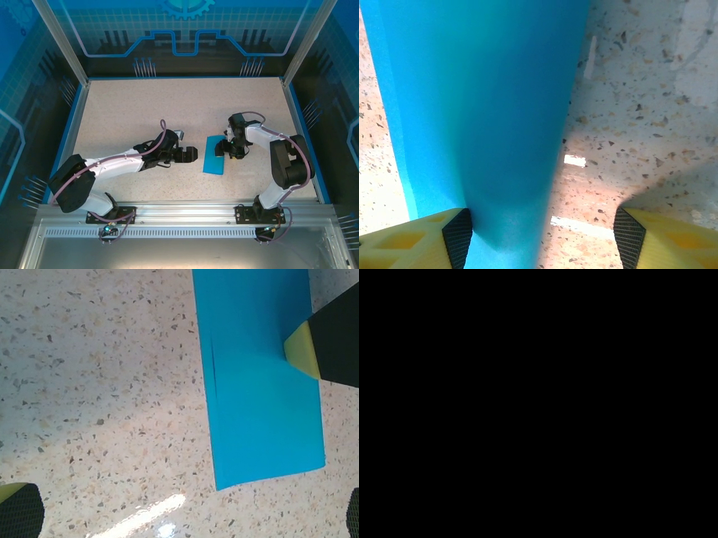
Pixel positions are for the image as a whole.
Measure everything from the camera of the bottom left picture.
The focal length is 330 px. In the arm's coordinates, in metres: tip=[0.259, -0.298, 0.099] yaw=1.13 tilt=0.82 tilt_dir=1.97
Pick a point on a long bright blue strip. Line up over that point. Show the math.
Long bright blue strip: at (257, 339)
Where the gripper would land: (92, 462)
Error right in the image ≈ 0.115 m
Error up in the image ≈ 0.078 m
Image right, in the arm's axes = (cos(yaw), sin(yaw)) = (cos(1.13), sin(1.13)) = (0.427, 0.904)
Image up, in the arm's axes = (-sin(yaw), cos(yaw)) = (-0.904, 0.427)
Move = error right × image right + error up × image up = 0.115 × (0.427, 0.904) + 0.078 × (-0.904, 0.427) = (-0.021, 0.137) m
New position = tip + move = (0.259, -0.298) + (-0.021, 0.137) = (0.238, -0.161) m
Length of the move = √((-0.021)² + 0.137²) = 0.139 m
Lined up already (within 0.02 m)? 0.139 ≥ 0.02, so no
